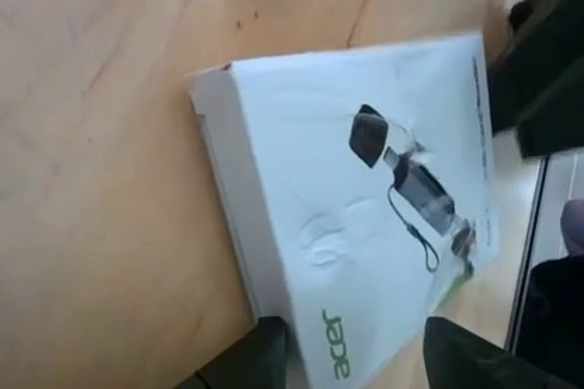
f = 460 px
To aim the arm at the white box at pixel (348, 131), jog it 0 in to the left and 2 in up.
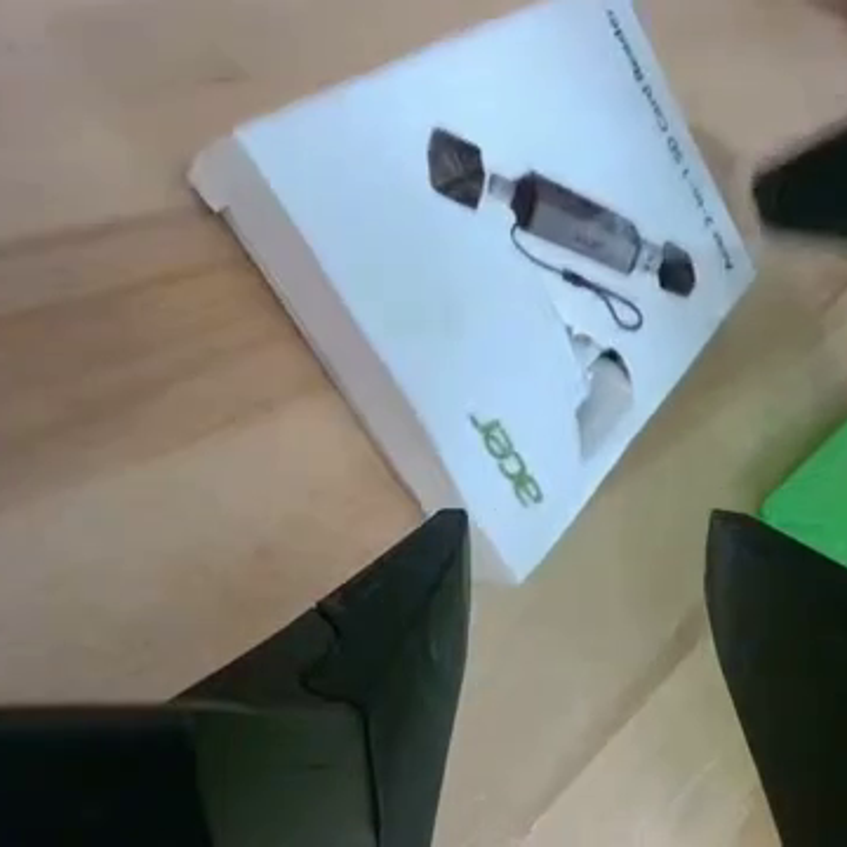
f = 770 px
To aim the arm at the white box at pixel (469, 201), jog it 1 in to the left and 2 in up.
